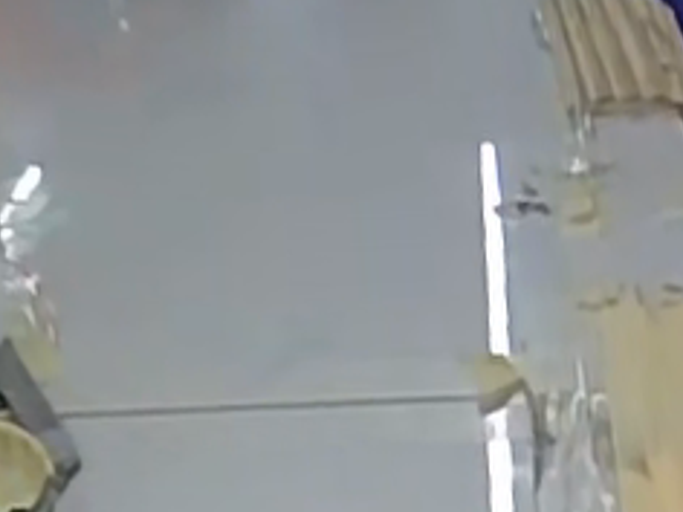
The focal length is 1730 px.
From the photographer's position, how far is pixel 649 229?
2.028 ft

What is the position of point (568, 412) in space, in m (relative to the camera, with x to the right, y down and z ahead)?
(0.066, 0.045, 0.501)

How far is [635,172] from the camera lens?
0.674m

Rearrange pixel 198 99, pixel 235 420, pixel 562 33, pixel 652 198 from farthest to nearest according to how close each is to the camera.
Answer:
pixel 198 99, pixel 562 33, pixel 652 198, pixel 235 420

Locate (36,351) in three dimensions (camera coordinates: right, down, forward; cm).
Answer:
(-9.8, 3.1, 55.8)

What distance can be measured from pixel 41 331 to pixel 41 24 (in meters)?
0.505

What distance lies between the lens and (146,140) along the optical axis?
3.645 feet

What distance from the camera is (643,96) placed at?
2.457ft

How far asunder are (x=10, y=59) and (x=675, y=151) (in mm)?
501

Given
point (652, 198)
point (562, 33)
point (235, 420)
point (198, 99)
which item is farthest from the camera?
point (198, 99)

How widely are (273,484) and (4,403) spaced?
0.291 ft

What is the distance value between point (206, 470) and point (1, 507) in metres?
0.066

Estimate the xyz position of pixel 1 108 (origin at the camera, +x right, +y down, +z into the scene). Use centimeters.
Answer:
(-20.1, -8.7, 102.7)

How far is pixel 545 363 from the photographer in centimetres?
53.0

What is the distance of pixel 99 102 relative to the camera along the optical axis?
1.061 metres

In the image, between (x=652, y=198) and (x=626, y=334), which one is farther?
(x=652, y=198)

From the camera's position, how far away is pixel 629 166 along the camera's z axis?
0.681m

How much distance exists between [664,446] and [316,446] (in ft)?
0.349

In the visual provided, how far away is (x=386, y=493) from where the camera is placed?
0.514 meters

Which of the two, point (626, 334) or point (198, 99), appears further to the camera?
point (198, 99)

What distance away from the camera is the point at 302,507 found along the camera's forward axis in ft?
1.702

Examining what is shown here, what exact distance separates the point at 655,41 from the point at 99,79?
37.4 cm
